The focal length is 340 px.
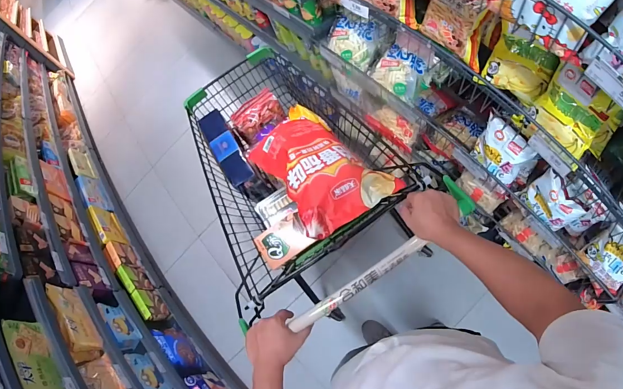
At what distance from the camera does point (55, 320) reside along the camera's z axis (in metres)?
0.849

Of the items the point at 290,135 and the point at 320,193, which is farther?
the point at 290,135

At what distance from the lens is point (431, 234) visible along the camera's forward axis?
22.27 inches

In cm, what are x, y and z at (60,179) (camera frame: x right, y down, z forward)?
(-138.5, -9.7, 151.0)

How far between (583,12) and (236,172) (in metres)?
0.967

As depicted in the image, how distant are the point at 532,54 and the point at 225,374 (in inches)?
64.57

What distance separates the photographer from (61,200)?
1.401m

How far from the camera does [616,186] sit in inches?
27.01

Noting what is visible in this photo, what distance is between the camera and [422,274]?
1.375m

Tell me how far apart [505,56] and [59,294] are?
151.6 cm

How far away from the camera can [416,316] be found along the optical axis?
4.527ft

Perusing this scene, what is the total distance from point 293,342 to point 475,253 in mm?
362

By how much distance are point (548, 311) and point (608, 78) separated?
31.3cm

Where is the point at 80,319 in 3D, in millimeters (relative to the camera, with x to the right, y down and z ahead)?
(-845, 431, 970)

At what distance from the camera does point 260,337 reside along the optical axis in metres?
0.593

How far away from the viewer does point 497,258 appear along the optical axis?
428mm

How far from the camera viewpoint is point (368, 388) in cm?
35.6

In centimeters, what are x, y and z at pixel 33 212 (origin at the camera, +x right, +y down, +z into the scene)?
(-121.8, 5.8, 112.8)

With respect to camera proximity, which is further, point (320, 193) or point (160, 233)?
point (160, 233)

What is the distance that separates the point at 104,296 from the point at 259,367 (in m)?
1.050
